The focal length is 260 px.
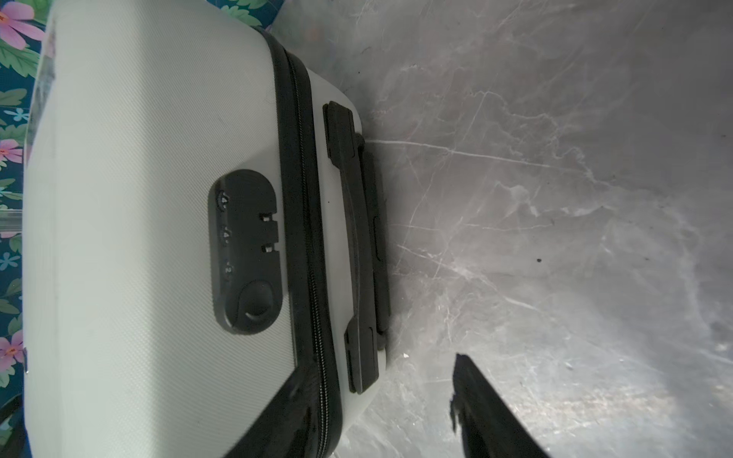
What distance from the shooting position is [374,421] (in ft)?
0.928

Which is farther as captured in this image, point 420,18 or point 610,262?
point 420,18

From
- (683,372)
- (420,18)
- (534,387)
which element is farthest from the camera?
(420,18)

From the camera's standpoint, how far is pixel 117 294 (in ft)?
0.360

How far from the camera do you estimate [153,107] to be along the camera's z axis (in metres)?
0.118

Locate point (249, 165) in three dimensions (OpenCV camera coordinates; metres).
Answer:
(-0.076, -0.030, 0.147)

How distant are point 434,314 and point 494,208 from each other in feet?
0.341

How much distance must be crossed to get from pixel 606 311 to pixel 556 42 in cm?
17.4

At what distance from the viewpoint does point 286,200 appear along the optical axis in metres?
0.162

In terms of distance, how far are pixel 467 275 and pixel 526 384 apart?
8.4 cm

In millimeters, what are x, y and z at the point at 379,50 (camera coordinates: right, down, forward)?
(-4, -169, 271)

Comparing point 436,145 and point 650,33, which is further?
point 436,145

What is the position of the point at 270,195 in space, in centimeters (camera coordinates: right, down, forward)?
(-6.6, -1.5, 15.1)

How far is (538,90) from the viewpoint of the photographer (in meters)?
0.186

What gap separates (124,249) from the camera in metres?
0.111

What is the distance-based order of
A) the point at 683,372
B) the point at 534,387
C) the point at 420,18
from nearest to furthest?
1. the point at 683,372
2. the point at 534,387
3. the point at 420,18

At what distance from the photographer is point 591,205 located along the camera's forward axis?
0.556 feet

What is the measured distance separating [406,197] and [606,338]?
0.577ft

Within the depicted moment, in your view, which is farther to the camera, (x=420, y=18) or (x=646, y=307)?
(x=420, y=18)

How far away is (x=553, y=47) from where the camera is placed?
181 mm

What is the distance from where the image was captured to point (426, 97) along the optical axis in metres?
0.239

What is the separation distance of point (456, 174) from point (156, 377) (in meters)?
0.222

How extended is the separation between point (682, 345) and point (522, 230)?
10.2 centimetres
